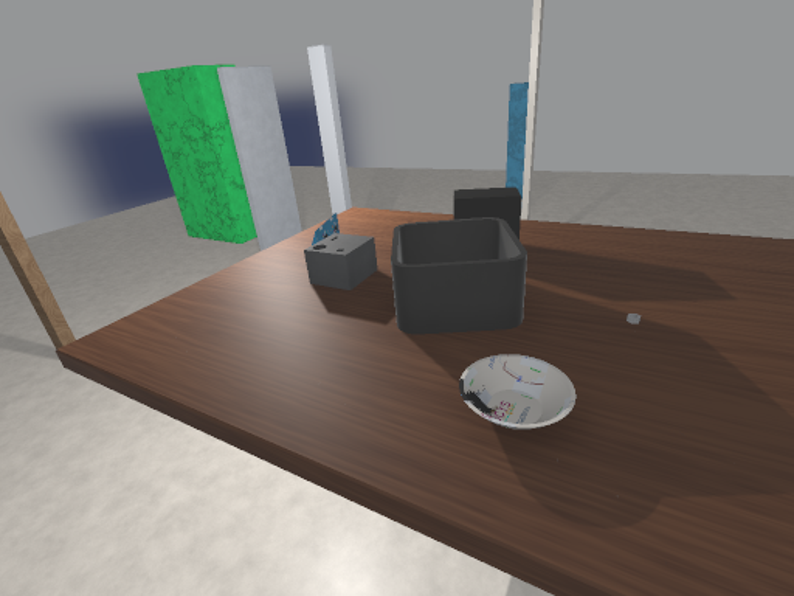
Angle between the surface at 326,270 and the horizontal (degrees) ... 90
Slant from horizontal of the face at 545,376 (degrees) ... 47
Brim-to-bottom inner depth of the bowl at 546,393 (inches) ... 0.9
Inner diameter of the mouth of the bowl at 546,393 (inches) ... 3.6
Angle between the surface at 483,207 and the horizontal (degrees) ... 89
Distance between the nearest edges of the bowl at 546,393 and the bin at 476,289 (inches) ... 3.4
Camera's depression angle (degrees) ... 27
